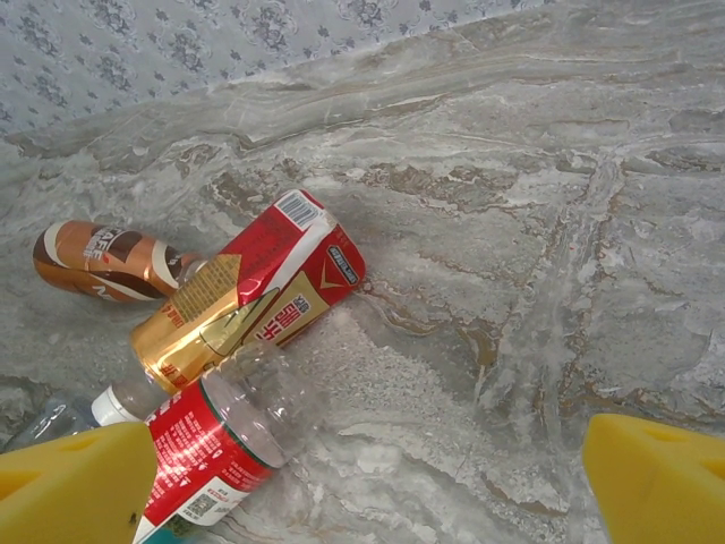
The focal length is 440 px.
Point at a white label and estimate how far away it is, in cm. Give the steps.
Position in the image: (215, 499)
Opposite edges: (190, 521), (230, 486)
Size in pixels = √((230 − 190)² + (521 − 486)²) = 53 px
True size ≈ 2.4 cm
Depth = focal length × true size / size in pixels = 440 × 2.4 / 53 = 19.9 cm
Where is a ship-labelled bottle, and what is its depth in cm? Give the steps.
Position in the image: (224, 433)
Opposite edges: (171, 399), (250, 492)
Size in pixels = √((250 − 171)² + (492 − 399)²) = 122 px
True size ≈ 6.1 cm
Depth = focal length × true size / size in pixels = 440 × 6.1 / 122 = 22.0 cm
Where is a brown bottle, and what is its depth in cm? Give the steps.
Position in the image: (111, 263)
Opposite edges: (108, 300), (124, 229)
Size in pixels = √((124 − 108)² + (300 − 229)²) = 73 px
True size ≈ 5.5 cm
Depth = focal length × true size / size in pixels = 440 × 5.5 / 73 = 33.2 cm
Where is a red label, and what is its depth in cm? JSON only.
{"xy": [197, 450], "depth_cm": 20.8}
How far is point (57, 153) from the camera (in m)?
0.573
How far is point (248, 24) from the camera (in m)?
0.496
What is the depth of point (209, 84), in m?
0.570
